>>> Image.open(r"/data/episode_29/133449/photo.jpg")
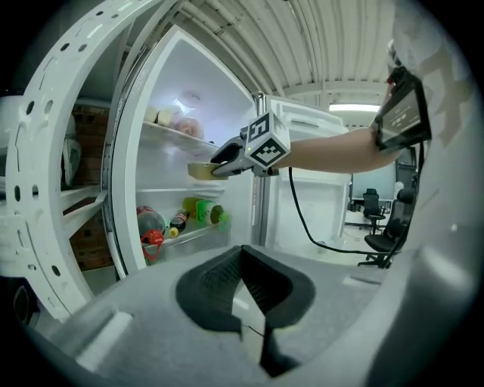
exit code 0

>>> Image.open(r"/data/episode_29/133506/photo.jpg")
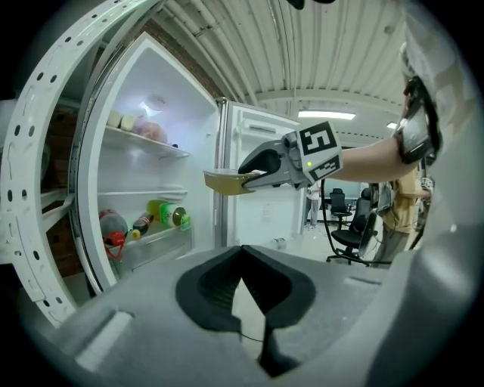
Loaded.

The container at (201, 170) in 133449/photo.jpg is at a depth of 28.5 cm.
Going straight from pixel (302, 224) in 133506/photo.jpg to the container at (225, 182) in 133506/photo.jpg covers 57.3 cm.
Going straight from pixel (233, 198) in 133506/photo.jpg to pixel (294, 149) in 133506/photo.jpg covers 35.6 cm.
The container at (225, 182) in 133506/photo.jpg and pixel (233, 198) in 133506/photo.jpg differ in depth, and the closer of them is the container at (225, 182) in 133506/photo.jpg.
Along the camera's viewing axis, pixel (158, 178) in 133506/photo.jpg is 63.2 cm out.
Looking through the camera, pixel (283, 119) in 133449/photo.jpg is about 40.6 cm away.
